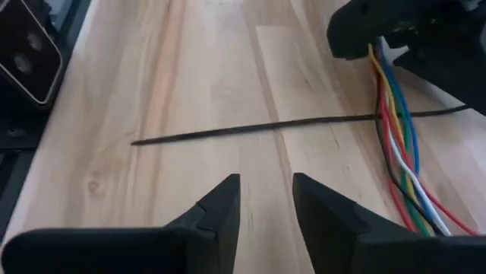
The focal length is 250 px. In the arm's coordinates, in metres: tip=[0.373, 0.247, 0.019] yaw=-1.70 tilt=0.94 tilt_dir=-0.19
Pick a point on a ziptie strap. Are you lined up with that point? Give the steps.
Ziptie strap: at (251, 128)
Where the gripper would land if it went straight down: (259, 201)
Offset right in the image: about -0.003 m
Offset up in the image: about 0.048 m
Image right, in the arm's axes = (cos(yaw), sin(yaw)) = (cos(-1.70), sin(-1.70)) = (-0.129, -0.992)
Image up, in the arm's axes = (-sin(yaw), cos(yaw)) = (0.992, -0.129)
Move = offset right * image right + offset up * image up = -0.003 * (-0.129, -0.992) + 0.048 * (0.992, -0.129) = (0.048, -0.003) m
New position = tip + move = (0.373, 0.247) + (0.048, -0.003) = (0.421, 0.244) m
Distance to move = sqrt(0.048^2 + (-0.003)^2) = 0.048 m
Lined up (within 0.02 m)? 0.048 >= 0.02, so no
